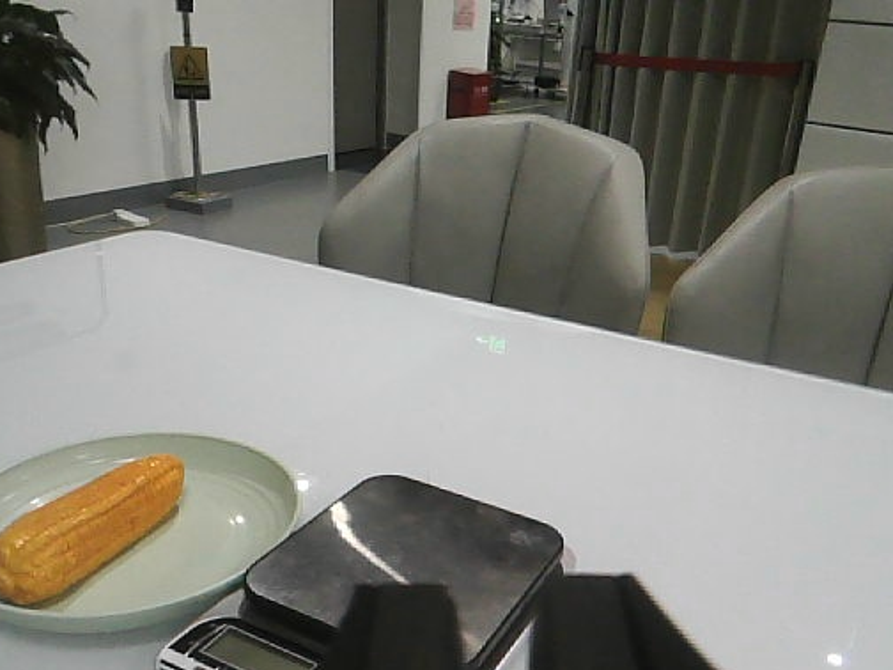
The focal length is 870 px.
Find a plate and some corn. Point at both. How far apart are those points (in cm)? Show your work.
Plate: at (236, 513), depth: about 55.9 cm
Corn: at (66, 539), depth: about 46.8 cm
Gap in the image plane: about 6.5 cm
Depth gap = 55.9 - 46.8 = 9.1 cm
Total distance = sqrt(gap in the image plane^2 + depth gap^2) = sqrt(6.5^2 + 9.1^2) = 11.2 cm
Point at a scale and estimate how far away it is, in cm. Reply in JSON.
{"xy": [243, 660], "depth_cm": 41.7}
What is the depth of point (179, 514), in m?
0.552
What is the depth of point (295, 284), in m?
1.016
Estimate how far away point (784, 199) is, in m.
1.117
